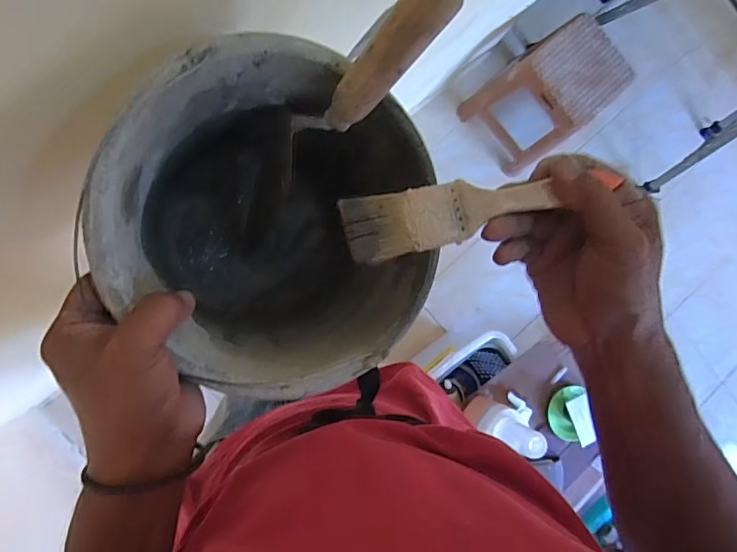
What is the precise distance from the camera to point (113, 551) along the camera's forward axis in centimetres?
29.0

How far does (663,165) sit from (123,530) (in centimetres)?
255.7

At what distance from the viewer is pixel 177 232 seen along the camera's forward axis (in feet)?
1.497

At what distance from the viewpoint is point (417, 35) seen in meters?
0.318

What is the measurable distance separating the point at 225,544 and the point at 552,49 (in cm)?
163.2

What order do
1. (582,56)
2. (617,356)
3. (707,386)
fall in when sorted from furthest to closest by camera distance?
(707,386)
(582,56)
(617,356)

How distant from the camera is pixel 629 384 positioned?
1.088 feet

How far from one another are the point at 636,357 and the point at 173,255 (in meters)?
0.384

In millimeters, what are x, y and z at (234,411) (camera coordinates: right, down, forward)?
(-152, 153, 557)

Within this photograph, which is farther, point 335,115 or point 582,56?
point 582,56

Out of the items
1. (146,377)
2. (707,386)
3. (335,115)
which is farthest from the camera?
(707,386)

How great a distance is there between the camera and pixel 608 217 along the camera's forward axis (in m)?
0.292

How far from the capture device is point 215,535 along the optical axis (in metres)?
0.309

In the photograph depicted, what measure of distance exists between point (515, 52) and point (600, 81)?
0.489m

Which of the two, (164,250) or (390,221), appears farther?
(164,250)

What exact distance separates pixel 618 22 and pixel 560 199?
7.778ft

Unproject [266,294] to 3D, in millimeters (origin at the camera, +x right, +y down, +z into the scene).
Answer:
(-101, 18, 488)

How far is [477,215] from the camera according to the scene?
11.94 inches

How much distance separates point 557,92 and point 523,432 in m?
1.003

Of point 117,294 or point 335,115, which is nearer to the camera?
point 117,294

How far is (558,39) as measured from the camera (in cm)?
153.5

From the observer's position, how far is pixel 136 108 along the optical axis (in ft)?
0.971

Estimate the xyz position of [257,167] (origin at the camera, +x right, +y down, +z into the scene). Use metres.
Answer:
(-0.108, -0.105, 0.478)
